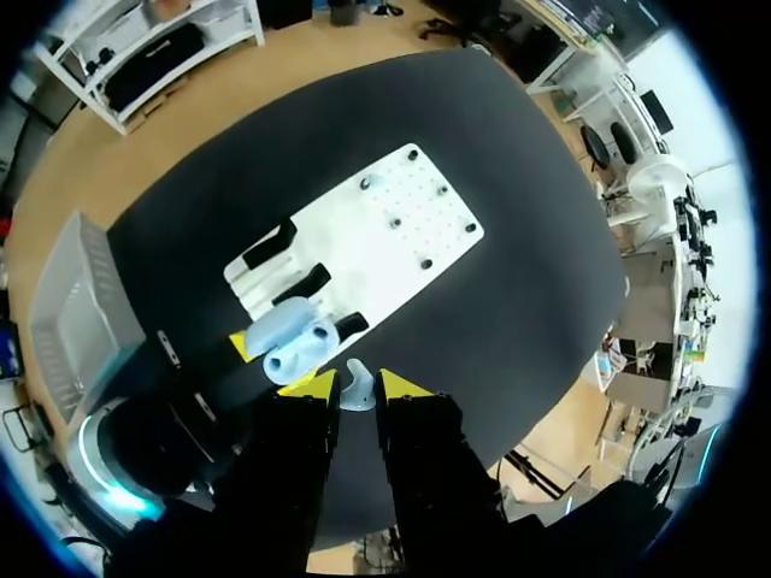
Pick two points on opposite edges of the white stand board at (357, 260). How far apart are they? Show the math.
Real size: about 15.9 cm
Edges: (314, 201), (394, 310)
Size in pixels = sqrt((394 - 314)^2 + (310 - 201)^2) = 135 px
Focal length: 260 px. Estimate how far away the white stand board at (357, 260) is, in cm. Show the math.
Distance = focal length * real size / size in pixels = 260 * 15.9 / 135 = 30.6 cm
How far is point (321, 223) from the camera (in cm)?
28.7
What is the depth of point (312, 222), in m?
0.286
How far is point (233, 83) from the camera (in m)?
0.392
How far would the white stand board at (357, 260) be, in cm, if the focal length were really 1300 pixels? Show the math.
Distance = focal length * real size / size in pixels = 1300 * 15.9 / 135 = 153.1 cm
